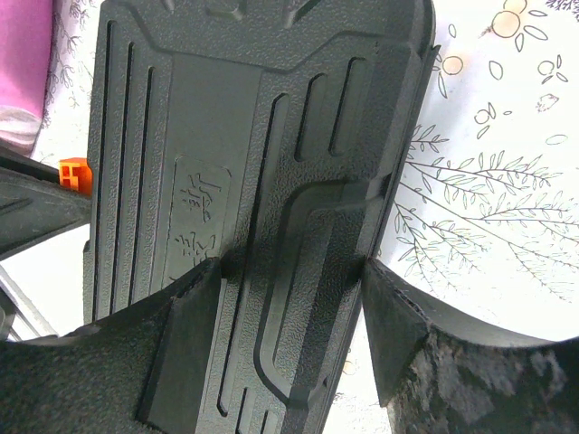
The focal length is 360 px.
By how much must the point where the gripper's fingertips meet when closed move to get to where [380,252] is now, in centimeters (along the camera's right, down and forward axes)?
(4.7, -0.2, 3.6)

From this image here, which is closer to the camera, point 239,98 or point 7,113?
point 239,98

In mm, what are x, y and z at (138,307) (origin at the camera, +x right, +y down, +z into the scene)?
(-40, 23, 91)

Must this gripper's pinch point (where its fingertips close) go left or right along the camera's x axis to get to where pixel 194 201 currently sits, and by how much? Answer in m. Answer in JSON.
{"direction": "left", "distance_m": 0.039}

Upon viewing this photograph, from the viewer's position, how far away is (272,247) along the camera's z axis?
12.9cm

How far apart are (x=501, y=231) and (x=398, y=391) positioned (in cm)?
10.0

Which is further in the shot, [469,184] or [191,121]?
[469,184]

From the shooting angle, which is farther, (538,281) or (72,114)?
(72,114)

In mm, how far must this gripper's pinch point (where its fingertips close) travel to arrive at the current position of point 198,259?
40

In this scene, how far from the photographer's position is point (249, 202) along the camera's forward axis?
13.1 cm

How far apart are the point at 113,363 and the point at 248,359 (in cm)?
8.8

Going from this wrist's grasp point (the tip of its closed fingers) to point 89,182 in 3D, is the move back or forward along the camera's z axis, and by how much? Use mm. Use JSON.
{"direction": "forward", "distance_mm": 58}

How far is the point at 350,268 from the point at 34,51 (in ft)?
0.888

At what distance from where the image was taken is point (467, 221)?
0.165 m

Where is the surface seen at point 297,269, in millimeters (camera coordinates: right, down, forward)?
(2, 17, 126)

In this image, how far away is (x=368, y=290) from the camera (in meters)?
0.134

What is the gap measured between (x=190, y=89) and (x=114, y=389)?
10.6 cm

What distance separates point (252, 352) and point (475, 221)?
0.381 feet

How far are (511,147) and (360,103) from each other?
0.088m

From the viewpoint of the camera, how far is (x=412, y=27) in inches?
3.82

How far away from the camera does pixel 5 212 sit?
0.182 meters

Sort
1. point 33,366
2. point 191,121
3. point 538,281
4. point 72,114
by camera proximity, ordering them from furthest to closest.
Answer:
point 72,114 > point 538,281 > point 191,121 > point 33,366

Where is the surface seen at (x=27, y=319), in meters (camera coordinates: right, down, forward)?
(-0.261, 0.097, 0.344)

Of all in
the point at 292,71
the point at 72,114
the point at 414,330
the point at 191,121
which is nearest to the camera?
the point at 414,330

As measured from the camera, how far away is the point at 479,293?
169mm

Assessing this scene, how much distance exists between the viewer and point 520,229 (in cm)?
15.7

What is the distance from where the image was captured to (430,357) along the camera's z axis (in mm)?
75
